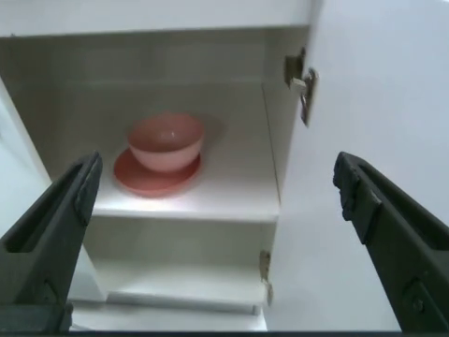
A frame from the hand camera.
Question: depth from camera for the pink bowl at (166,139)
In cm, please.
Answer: Close to 59.5 centimetres.

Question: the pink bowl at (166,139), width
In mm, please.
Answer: I'd say 135 millimetres.

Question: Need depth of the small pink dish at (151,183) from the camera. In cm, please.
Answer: About 52.0 centimetres from the camera.

